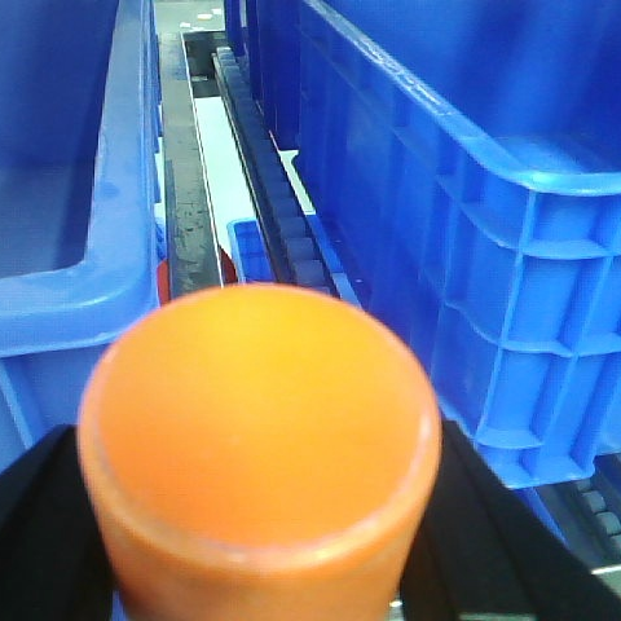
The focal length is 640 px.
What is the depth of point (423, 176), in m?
0.299
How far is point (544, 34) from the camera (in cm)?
59.0
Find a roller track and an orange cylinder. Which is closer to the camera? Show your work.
Roller track: at (286, 219), depth ≈ 51.7 cm
Orange cylinder: at (256, 427), depth ≈ 7.8 cm
Depths: 7.8 < 51.7
Answer: orange cylinder
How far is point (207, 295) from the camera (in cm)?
9.7
